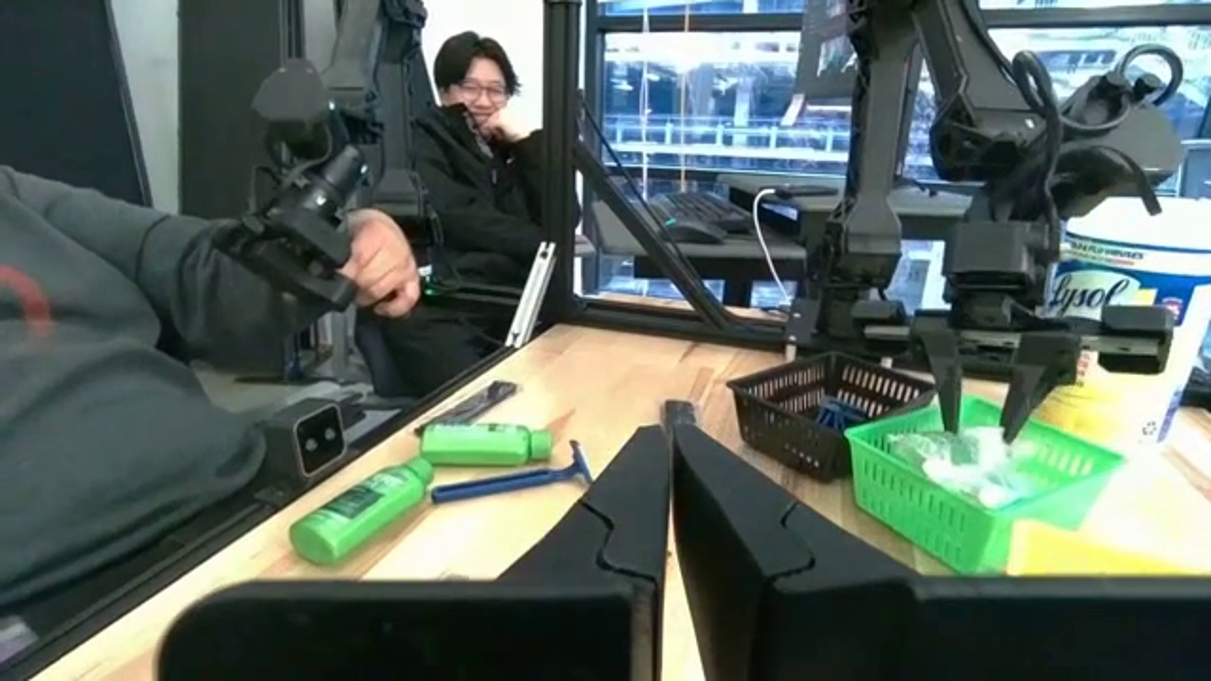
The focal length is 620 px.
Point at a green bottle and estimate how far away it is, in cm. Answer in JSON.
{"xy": [347, 521], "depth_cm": 36.2}
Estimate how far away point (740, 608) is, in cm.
6.7
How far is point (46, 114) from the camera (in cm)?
180.4
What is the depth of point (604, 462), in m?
0.49
